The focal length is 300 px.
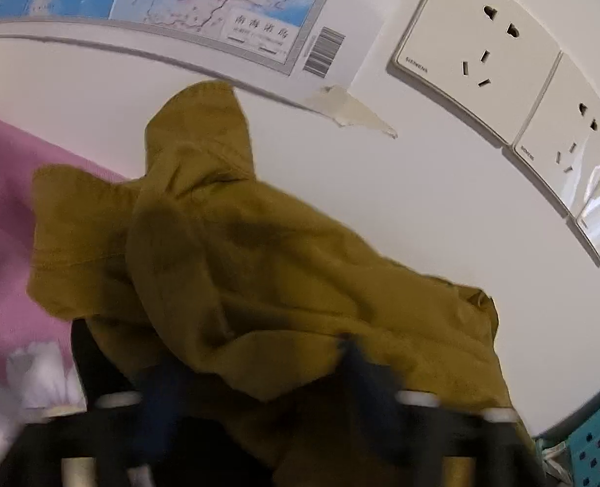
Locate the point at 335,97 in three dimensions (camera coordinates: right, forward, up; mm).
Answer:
(26, 185, 97)

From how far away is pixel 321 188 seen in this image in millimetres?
222

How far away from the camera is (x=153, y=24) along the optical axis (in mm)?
167

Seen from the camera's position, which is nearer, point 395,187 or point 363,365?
point 363,365

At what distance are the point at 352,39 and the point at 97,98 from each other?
21.1cm

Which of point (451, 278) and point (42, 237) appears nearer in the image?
point (42, 237)

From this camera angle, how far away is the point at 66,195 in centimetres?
12.7

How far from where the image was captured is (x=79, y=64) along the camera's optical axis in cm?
17.9

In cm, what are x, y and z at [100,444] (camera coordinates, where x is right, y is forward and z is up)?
(-4.8, 5.0, -4.9)

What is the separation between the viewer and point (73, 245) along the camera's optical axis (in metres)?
0.124

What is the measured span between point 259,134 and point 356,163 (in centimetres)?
7.2

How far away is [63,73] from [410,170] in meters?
0.306

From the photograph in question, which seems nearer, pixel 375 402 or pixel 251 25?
pixel 375 402

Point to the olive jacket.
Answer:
(264, 282)

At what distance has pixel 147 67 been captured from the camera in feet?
0.610

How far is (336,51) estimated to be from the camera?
167 mm

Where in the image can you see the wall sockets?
[475,47]

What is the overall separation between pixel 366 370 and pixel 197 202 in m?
0.098

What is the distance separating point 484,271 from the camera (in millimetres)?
228
